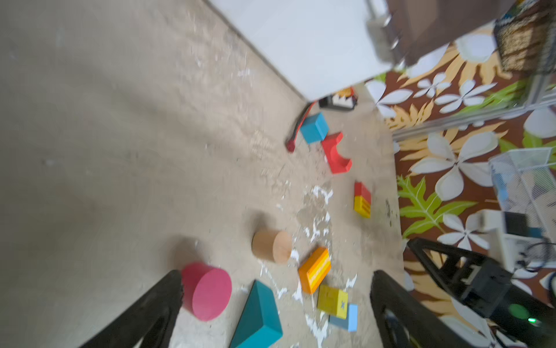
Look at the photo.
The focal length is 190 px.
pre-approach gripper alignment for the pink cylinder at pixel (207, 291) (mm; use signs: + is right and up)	(-45, -35)
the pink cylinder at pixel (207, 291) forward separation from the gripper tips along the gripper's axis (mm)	21
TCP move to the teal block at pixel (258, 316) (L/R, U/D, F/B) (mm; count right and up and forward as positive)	(-14, -90, +36)
